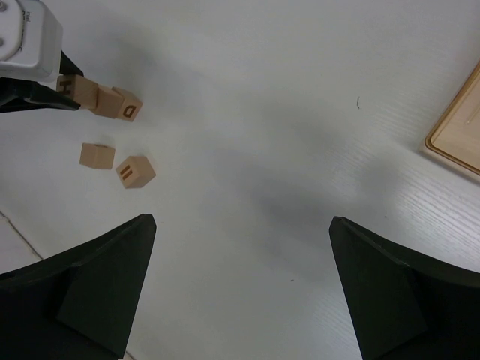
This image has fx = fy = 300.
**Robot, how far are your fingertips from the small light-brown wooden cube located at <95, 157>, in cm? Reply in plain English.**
The straight-line distance between the gripper tips and the small light-brown wooden cube located at <95, 157> is 30.9 cm.

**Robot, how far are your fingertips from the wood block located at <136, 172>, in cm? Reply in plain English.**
The straight-line distance between the gripper tips and the wood block located at <136, 172> is 24.7 cm.

